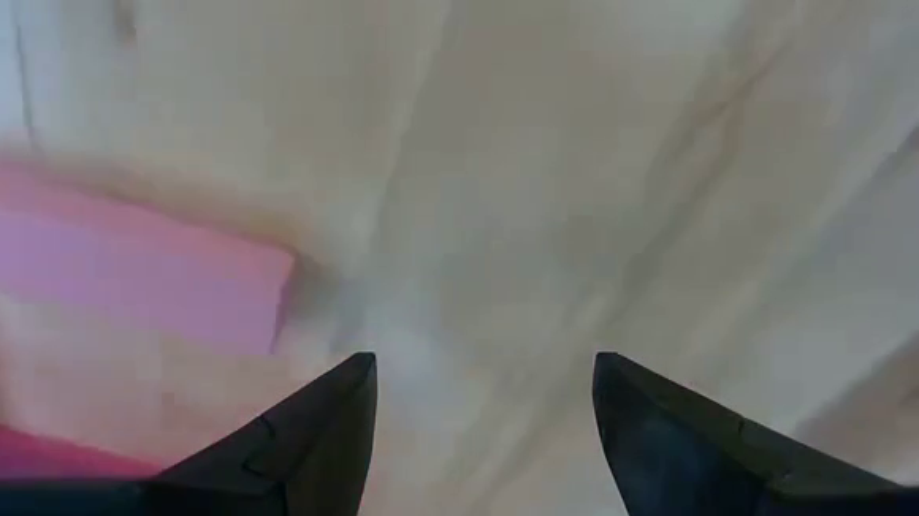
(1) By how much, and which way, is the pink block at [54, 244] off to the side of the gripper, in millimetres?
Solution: Left by 97 millimetres
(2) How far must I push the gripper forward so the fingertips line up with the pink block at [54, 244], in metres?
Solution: 0.013 metres
